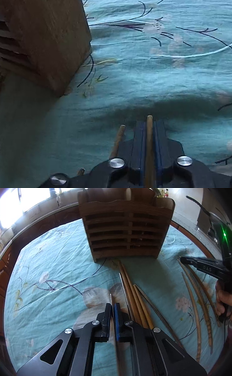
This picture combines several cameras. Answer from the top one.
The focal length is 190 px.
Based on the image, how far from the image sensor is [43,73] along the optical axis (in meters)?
0.135

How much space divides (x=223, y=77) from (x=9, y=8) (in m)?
0.157

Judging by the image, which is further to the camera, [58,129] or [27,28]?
[58,129]

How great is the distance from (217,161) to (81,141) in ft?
0.301

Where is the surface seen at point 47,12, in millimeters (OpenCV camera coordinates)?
(-47, -53, 112)

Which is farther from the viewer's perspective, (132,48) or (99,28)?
(99,28)

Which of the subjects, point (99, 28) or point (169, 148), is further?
point (99, 28)

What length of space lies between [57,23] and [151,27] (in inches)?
3.80

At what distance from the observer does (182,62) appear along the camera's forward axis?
0.481 feet

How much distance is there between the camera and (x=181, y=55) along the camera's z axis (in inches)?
5.94

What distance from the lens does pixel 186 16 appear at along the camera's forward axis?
0.177 metres

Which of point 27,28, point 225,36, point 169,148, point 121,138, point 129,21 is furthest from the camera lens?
point 129,21

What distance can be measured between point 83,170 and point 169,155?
0.218 ft

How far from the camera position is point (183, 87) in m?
0.134

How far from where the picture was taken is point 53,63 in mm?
137

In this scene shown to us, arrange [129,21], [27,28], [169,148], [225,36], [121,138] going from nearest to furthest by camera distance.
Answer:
[169,148], [27,28], [121,138], [225,36], [129,21]

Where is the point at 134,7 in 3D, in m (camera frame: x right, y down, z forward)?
(0.020, -0.101, 0.204)

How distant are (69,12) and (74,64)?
0.046m

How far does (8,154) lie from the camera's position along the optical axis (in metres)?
0.136

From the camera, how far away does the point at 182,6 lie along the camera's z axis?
0.188m

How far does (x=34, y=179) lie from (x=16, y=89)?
0.092 meters

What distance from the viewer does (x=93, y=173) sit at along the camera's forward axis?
0.069 meters

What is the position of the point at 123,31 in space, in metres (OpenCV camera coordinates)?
(0.007, -0.063, 0.183)
